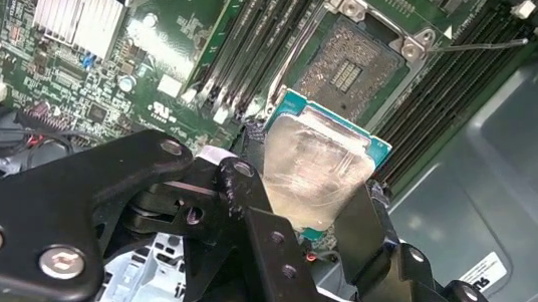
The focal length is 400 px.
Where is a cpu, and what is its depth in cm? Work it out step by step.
Position in the image: (314, 165)
Endpoints: (264, 142), (352, 192)
Size in pixels = sqrt((352 - 264)**2 + (192 - 142)**2) = 101 px
Physical size ~ 3.9 cm
Distance from the camera = focal length * physical size / size in pixels = 400 * 3.9 / 101 = 15.4 cm
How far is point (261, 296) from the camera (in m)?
0.07
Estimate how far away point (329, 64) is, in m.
0.25
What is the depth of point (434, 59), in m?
0.25
